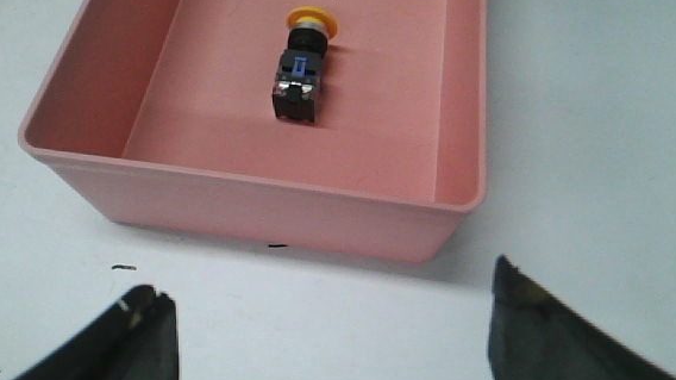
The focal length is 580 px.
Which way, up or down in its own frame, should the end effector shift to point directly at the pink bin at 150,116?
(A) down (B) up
A

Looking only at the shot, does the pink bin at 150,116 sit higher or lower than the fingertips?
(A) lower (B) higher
B

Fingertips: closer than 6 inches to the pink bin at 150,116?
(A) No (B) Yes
A

